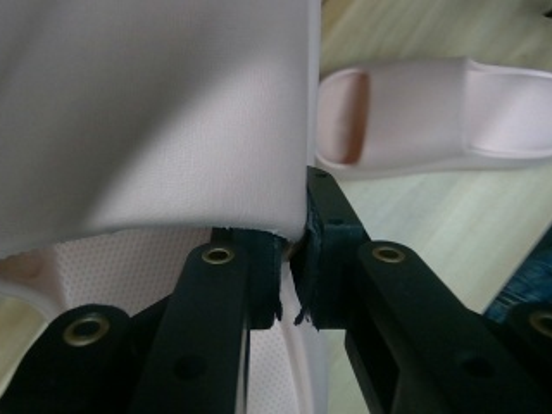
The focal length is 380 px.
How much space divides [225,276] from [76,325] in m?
0.028

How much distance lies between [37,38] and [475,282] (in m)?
0.388

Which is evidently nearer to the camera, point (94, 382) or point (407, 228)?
point (94, 382)

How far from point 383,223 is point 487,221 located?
0.326 feet

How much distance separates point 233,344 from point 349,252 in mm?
40

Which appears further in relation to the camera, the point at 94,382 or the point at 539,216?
the point at 539,216

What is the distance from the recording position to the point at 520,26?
36.9cm

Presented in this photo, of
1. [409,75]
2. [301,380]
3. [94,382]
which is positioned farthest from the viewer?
[409,75]

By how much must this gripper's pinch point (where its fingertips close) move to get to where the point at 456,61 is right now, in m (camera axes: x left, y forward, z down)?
(-0.144, 0.197, -0.112)

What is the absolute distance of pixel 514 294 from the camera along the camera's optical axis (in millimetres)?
392

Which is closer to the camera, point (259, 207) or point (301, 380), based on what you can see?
point (259, 207)

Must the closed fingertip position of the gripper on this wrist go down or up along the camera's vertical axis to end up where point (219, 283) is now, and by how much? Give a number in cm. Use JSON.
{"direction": "down", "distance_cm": 1.9}

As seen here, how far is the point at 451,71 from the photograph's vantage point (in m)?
0.298

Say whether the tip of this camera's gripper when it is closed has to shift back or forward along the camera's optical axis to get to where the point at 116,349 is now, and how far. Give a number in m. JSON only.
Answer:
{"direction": "back", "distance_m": 0.051}

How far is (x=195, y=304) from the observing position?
0.066 meters

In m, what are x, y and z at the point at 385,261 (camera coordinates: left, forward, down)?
(-0.023, 0.079, 0.011)

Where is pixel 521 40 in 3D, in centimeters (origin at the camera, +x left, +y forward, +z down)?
(-23.5, 36.9, -16.0)

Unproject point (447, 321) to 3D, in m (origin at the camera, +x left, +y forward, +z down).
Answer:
(-0.028, 0.062, 0.019)

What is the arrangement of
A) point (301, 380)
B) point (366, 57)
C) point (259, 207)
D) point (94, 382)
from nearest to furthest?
point (94, 382) → point (259, 207) → point (301, 380) → point (366, 57)

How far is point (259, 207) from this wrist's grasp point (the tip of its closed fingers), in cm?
1.6

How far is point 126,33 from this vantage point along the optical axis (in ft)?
0.357

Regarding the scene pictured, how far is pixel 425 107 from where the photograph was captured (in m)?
0.299

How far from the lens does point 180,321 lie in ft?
0.202

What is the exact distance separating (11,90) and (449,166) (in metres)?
0.336

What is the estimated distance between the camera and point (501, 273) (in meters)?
0.368

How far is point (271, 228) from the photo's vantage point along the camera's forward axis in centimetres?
9.4

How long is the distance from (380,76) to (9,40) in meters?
0.266
